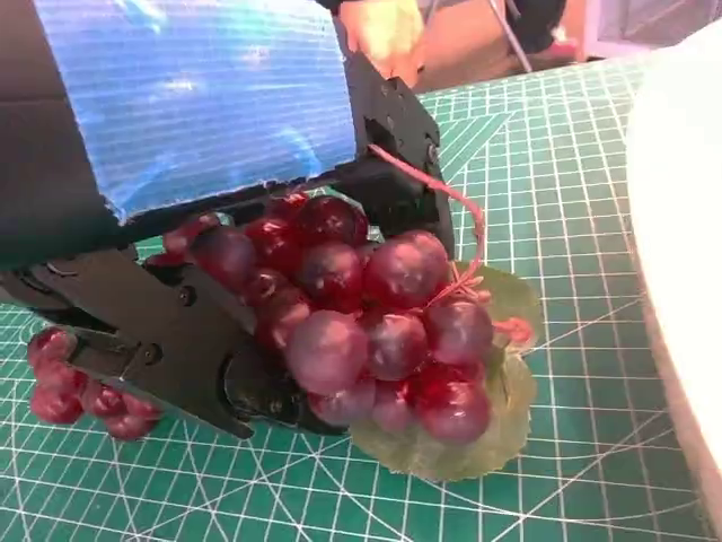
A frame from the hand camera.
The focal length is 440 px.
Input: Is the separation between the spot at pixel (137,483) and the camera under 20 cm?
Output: Yes.
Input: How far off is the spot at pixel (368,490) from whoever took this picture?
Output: Approximately 12.9 cm.
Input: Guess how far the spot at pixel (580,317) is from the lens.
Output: Approximately 14.8 cm.
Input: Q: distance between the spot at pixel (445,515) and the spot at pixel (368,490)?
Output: Approximately 2.3 cm.
